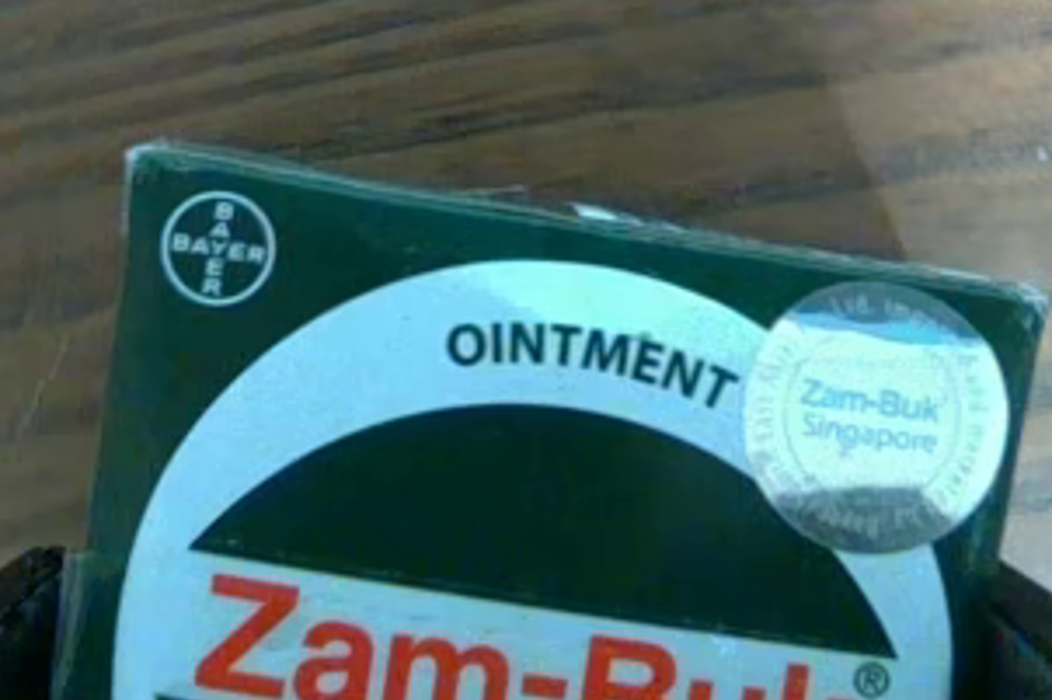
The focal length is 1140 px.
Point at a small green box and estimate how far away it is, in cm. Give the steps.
Location: (555, 471)
Edge pixels: (97, 480), (980, 608)
Apparent size = sqrt((980 - 97)^2 + (608 - 480)^2) = 892 px
True size: about 5.8 cm
Distance from the camera = focal length * true size / apparent size = 1140 * 5.8 / 892 = 7.4 cm
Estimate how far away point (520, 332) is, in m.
0.073
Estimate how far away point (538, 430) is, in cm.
7.3
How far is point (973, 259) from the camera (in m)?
0.101
